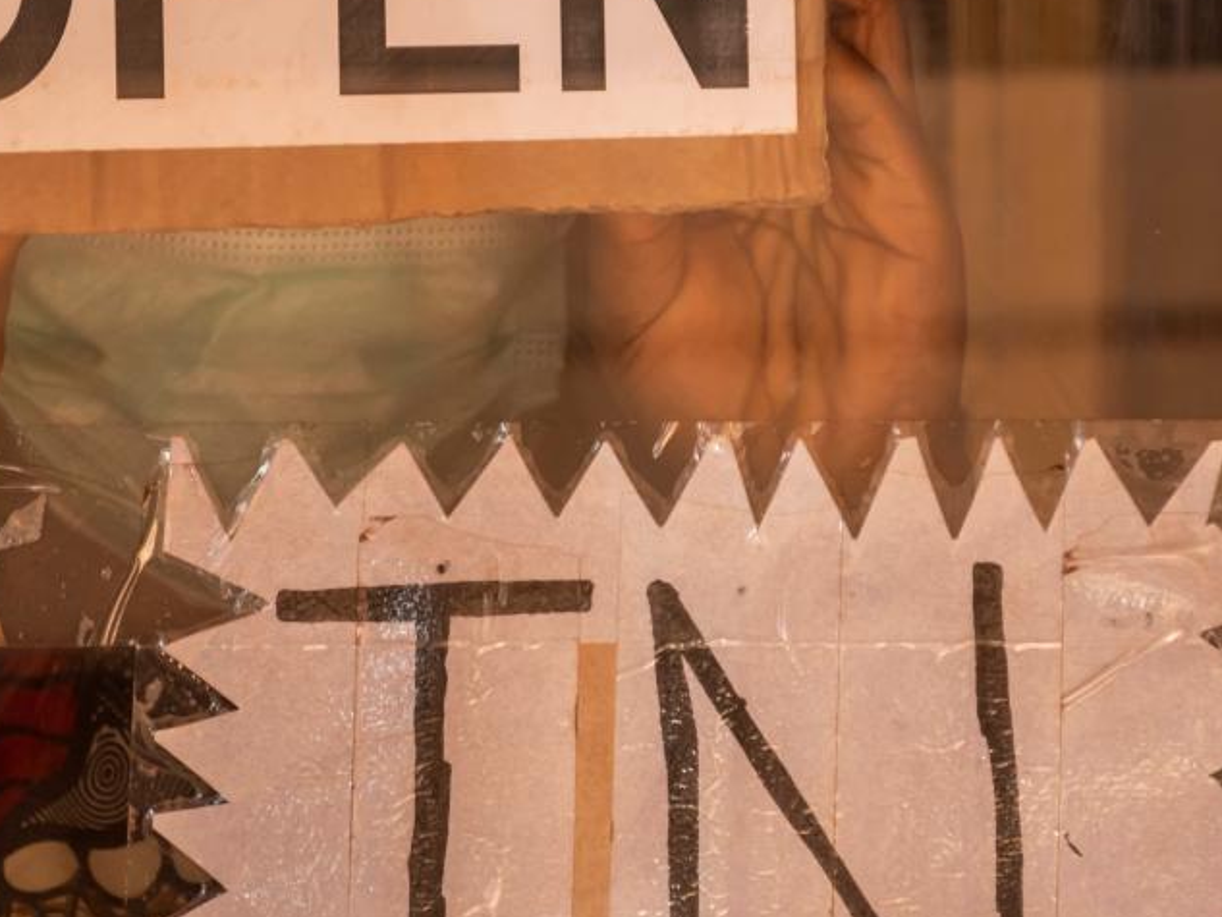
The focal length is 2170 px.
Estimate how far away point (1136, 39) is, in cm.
53.3
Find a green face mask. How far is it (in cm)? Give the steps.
Pixel: (278, 338)
Endpoints: (0, 373), (562, 309)
Apparent size = sqrt((562 - 0)^2 + (373 - 309)^2) = 566 px
Physical size: about 13.7 cm
Distance = focal length * physical size / apparent size = 2170 * 13.7 / 566 = 52.5 cm
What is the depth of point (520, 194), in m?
0.52
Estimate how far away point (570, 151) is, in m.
0.52
